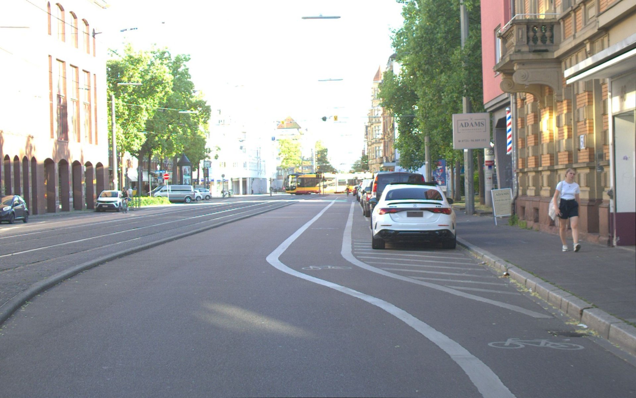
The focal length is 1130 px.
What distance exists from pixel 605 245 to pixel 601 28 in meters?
4.47

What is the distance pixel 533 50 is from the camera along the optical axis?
2748cm

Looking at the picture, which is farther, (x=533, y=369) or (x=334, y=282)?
(x=334, y=282)

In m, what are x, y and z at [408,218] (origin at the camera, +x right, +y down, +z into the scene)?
(2.01, 0.50, 24.70)

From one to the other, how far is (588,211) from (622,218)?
3.16m

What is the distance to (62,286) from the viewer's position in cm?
1673

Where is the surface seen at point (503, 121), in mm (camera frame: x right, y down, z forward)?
(6719, -2599, 40540)

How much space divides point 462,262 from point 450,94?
29.1 meters

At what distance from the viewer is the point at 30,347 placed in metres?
10.7

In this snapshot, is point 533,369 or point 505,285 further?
point 505,285

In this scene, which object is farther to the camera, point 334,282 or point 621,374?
point 334,282

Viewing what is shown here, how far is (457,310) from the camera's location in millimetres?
14295

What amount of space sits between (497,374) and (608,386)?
3.04 feet

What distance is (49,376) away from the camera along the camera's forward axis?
906 cm

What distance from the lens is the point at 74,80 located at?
78824 millimetres

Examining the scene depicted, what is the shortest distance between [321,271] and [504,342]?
355 inches

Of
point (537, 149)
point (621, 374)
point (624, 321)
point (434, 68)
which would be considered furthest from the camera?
point (434, 68)

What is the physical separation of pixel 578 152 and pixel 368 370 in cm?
1860

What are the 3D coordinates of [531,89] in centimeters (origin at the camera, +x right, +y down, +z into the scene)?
(569, -276, 2999)

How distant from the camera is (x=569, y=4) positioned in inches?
1072

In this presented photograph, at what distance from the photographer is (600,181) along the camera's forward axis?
24579 millimetres

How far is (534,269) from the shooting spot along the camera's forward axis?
743 inches

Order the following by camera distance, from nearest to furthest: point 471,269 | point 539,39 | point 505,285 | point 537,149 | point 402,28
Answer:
point 505,285
point 471,269
point 539,39
point 537,149
point 402,28
